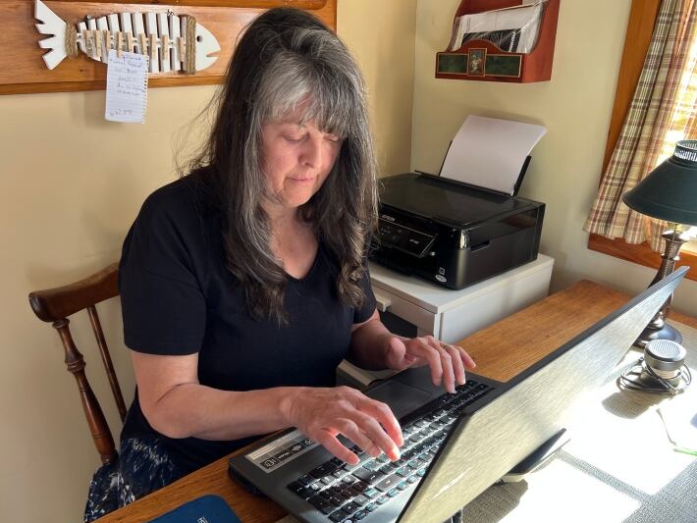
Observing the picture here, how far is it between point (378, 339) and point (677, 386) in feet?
1.95

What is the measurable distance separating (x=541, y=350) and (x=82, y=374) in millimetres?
1003

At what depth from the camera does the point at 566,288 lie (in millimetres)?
1621

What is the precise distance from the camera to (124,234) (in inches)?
58.0

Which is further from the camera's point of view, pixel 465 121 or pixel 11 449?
pixel 465 121

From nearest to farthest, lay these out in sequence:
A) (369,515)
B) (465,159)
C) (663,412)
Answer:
(369,515) < (663,412) < (465,159)

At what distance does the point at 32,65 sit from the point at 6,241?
0.39 metres

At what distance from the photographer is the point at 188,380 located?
929mm

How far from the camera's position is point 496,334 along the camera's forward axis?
1.33m

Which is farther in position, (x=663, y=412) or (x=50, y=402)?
(x=50, y=402)

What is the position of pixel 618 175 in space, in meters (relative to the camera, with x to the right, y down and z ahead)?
(0.69, -0.22, 1.48)

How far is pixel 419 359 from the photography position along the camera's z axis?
3.39 feet

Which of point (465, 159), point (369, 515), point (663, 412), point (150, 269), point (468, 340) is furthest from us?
point (465, 159)

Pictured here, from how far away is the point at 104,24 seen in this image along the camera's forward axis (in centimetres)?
124

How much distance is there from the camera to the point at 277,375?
1.05m

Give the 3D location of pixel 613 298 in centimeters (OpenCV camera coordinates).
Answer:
(69, 10, 152)

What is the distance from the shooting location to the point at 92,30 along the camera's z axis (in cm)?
123

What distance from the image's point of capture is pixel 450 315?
1392mm

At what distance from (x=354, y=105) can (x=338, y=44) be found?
0.10 metres

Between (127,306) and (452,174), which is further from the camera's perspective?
(452,174)

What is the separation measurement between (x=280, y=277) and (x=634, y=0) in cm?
110

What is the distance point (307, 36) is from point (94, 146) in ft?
2.34

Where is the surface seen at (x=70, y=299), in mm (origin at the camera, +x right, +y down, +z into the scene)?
(-591, 81, 1201)
